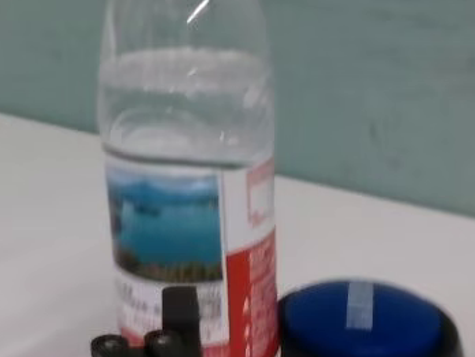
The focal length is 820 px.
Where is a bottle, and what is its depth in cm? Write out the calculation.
Pixel: (184, 148)
Edge pixels: (99, 127), (275, 123)
Size in pixels = sqrt((275 - 99)**2 + (127 - 123)**2) = 176 px
Physical size ~ 6.2 cm
Distance = focal length * physical size / size in pixels = 820 * 6.2 / 176 = 28.9 cm
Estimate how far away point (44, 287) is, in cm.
47.4
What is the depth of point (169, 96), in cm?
26.7
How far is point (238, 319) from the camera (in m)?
0.29
